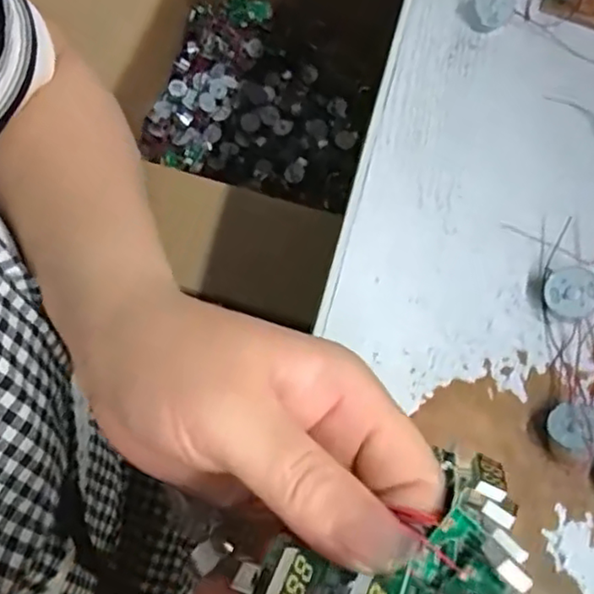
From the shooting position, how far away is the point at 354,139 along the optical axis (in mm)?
757

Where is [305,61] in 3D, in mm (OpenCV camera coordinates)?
(9, -311, 824)

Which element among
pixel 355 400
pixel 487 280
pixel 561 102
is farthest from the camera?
pixel 561 102

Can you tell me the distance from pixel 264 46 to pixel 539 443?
69.0 cm

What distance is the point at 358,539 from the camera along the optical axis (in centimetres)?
15.8

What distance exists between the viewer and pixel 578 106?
0.37 meters

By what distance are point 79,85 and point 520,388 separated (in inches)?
10.13

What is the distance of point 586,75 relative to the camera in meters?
0.38

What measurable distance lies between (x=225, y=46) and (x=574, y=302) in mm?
635

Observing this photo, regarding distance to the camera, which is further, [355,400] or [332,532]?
[355,400]

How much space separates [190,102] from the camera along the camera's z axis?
748 mm

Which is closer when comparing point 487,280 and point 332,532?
point 332,532

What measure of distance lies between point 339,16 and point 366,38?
0.146ft

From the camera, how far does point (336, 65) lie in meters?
0.81

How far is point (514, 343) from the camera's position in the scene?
30.8 centimetres

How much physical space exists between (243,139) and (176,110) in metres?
0.09

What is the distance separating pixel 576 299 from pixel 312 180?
47.0 centimetres

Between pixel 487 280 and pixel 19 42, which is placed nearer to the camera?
pixel 19 42

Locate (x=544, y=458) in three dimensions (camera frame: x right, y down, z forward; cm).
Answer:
(10.5, 6.9, 28.4)

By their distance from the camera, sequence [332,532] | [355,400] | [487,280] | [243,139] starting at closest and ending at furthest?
[332,532], [355,400], [487,280], [243,139]

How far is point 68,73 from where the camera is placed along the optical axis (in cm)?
30.8

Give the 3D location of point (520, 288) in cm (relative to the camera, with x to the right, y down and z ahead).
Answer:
(10.6, -0.5, 31.5)

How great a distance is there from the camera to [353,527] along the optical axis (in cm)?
15.9
